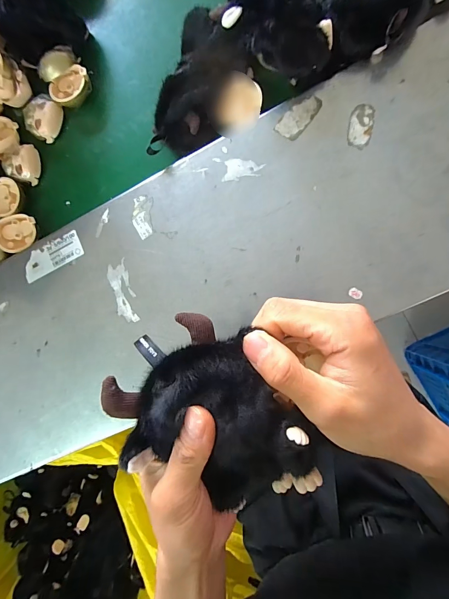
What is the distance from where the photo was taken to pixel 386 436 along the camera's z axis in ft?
0.591

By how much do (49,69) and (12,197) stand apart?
0.510ft

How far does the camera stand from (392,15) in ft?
0.908

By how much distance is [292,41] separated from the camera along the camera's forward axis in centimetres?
28.1

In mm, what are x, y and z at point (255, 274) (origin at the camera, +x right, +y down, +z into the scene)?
(32, -26, 324)

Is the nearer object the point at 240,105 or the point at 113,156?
the point at 240,105

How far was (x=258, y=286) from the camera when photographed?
0.323 meters

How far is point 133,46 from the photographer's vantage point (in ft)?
1.248

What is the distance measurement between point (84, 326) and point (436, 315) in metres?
0.973

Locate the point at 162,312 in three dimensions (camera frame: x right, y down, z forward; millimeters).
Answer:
(-66, 14, 339)

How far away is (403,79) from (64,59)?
37.2 cm

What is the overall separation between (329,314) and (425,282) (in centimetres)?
17.5

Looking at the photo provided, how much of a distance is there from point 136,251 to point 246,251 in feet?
0.398

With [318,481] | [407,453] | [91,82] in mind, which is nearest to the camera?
[407,453]

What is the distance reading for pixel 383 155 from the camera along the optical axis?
0.303 meters

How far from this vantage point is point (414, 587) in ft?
0.797

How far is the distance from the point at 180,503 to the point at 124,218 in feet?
0.928

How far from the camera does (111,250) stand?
0.352 meters

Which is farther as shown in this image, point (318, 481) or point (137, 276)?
point (137, 276)

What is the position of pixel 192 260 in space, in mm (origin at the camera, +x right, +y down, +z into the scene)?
(-34, -42, 336)

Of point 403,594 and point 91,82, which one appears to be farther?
point 91,82

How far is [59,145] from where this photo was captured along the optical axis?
0.396 metres

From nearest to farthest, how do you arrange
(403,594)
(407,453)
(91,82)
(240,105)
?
(407,453)
(403,594)
(240,105)
(91,82)
